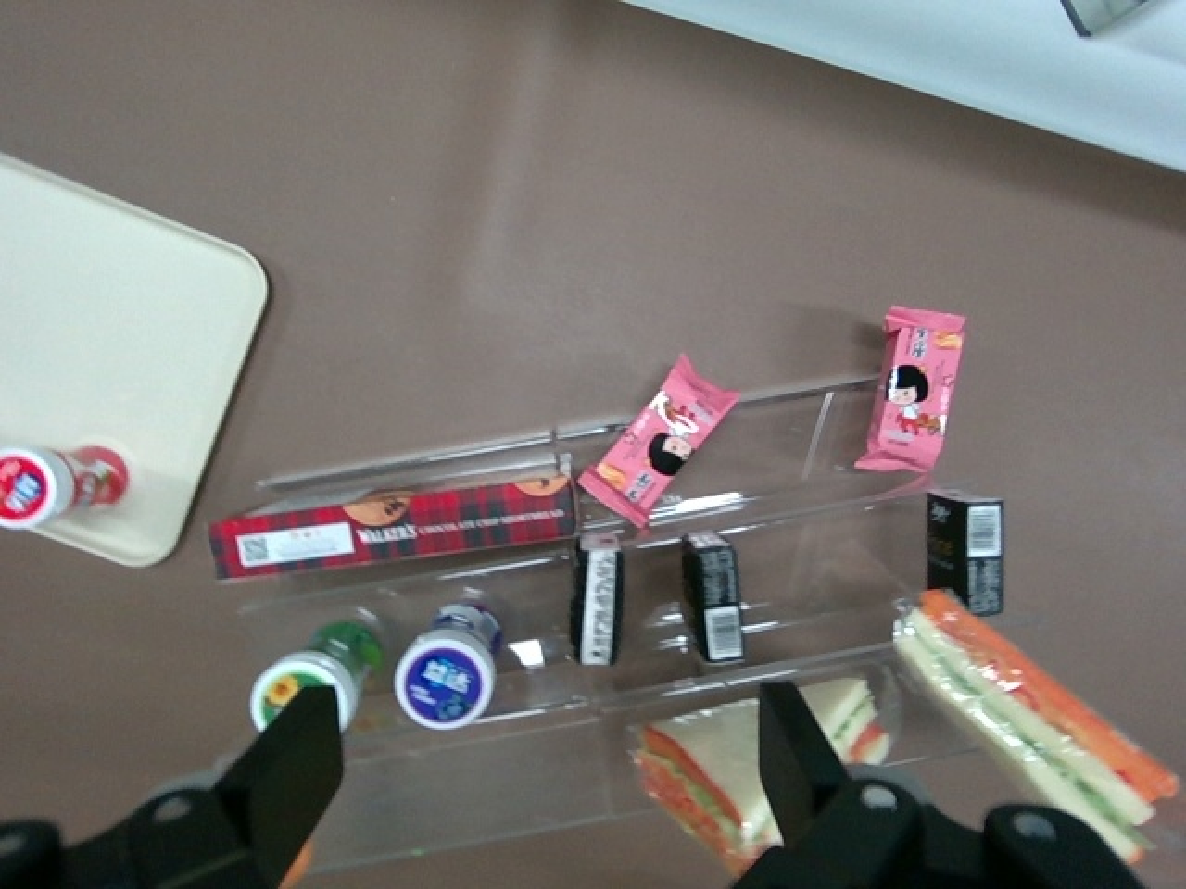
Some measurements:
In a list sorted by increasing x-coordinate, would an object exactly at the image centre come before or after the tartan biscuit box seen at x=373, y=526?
after

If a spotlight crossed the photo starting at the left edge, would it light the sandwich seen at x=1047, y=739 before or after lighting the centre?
after

